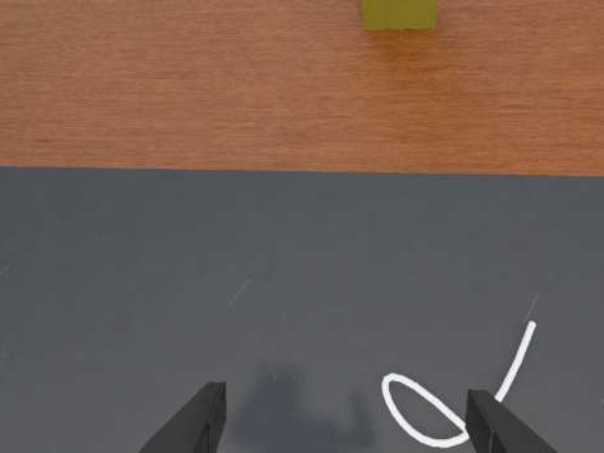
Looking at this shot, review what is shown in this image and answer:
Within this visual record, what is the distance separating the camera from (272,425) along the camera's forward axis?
468mm

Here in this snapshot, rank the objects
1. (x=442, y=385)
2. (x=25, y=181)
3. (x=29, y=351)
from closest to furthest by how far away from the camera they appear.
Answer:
(x=442, y=385), (x=29, y=351), (x=25, y=181)

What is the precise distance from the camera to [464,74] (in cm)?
199.5

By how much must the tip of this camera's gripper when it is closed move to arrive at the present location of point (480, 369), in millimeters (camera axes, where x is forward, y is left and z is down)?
(309, -148, 75)

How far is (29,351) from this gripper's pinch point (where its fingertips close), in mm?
494

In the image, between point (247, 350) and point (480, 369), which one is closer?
point (480, 369)

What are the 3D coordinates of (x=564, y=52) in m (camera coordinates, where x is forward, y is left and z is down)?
(1.982, -1.012, -0.672)

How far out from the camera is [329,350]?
1.634ft

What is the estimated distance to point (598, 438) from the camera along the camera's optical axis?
16.59 inches

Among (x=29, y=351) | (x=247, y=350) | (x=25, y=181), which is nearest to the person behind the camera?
(x=247, y=350)

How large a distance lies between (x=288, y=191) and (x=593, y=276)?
0.33 meters

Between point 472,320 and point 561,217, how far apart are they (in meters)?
0.15

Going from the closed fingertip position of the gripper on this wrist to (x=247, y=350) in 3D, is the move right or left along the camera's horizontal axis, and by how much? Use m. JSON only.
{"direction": "left", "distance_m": 0.067}

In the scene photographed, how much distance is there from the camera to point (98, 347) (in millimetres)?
537

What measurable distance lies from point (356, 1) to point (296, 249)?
207.9 centimetres

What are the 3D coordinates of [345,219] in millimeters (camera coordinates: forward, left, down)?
(578, -48, -8)

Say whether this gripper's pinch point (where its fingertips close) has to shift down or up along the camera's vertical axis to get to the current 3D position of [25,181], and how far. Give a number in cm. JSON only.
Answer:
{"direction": "up", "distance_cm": 11.2}

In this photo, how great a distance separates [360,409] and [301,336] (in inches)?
3.53

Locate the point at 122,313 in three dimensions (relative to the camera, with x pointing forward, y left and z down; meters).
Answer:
(0.555, 0.189, 0.092)

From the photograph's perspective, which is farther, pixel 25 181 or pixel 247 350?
pixel 25 181

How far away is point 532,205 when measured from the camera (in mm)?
551

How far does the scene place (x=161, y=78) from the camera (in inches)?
88.62

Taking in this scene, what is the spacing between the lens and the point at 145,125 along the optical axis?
6.905 ft

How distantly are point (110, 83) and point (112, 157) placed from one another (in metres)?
0.45

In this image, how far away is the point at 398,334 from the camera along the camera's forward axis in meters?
0.50

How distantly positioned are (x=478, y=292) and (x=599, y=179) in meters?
0.20

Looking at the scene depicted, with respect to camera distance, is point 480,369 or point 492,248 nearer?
point 480,369
